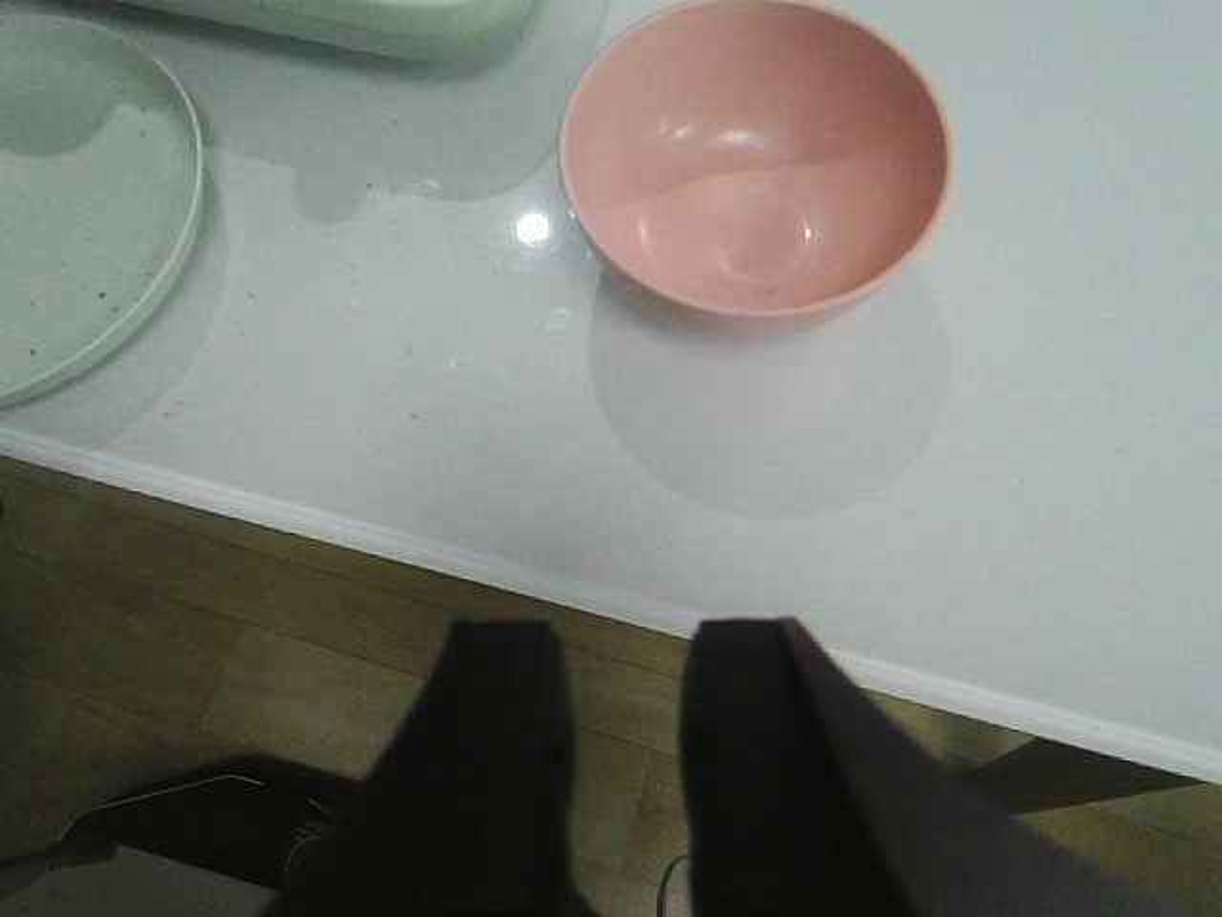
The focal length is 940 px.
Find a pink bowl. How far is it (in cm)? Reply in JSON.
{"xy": [757, 151], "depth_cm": 37.4}
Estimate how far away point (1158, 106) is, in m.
0.395
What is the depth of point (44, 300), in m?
0.366
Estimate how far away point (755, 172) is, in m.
0.371
